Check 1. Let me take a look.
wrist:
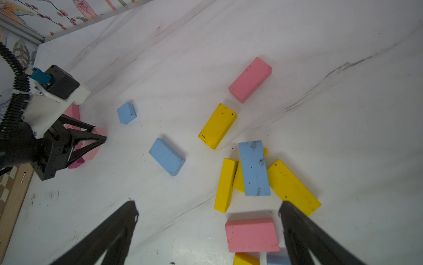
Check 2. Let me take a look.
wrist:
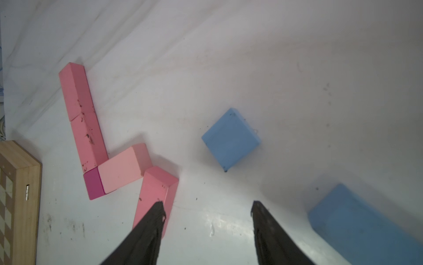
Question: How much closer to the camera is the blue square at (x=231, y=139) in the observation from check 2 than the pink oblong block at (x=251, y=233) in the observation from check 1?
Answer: 8.0 centimetres

